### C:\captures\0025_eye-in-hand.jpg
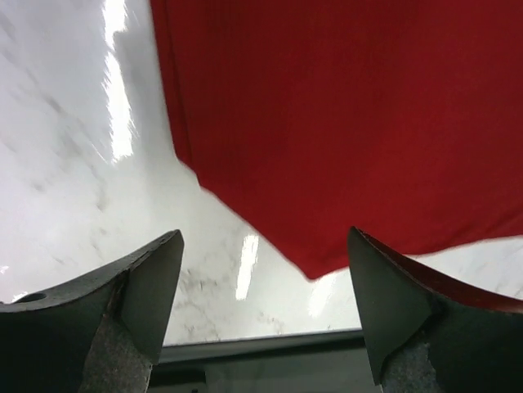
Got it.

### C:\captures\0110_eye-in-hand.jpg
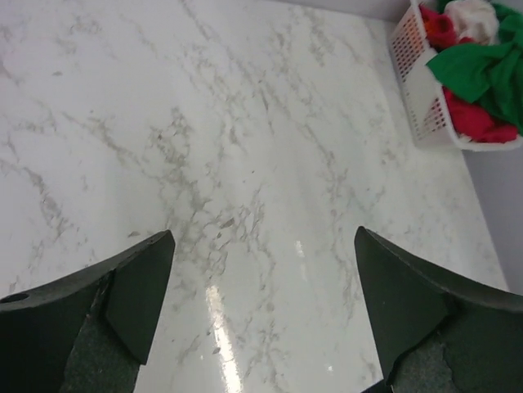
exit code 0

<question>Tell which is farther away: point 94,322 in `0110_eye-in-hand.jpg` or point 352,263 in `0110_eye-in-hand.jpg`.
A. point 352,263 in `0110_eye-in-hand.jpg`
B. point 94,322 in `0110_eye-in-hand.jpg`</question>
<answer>A. point 352,263 in `0110_eye-in-hand.jpg`</answer>
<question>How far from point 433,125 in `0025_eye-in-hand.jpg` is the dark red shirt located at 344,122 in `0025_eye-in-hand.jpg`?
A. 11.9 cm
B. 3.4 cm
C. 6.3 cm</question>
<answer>C. 6.3 cm</answer>
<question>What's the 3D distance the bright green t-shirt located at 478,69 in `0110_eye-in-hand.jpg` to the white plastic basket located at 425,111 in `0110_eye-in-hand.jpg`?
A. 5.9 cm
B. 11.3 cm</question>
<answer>B. 11.3 cm</answer>
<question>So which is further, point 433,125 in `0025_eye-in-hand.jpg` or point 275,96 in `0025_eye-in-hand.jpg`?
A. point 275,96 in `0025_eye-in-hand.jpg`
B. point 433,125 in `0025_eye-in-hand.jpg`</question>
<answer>B. point 433,125 in `0025_eye-in-hand.jpg`</answer>
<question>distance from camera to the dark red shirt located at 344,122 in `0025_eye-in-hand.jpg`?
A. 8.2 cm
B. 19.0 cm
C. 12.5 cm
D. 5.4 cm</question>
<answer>B. 19.0 cm</answer>
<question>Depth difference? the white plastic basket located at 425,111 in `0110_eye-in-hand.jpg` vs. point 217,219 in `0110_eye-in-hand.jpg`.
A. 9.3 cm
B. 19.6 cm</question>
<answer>B. 19.6 cm</answer>
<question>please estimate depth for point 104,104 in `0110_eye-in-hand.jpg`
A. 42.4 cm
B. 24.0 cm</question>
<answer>A. 42.4 cm</answer>
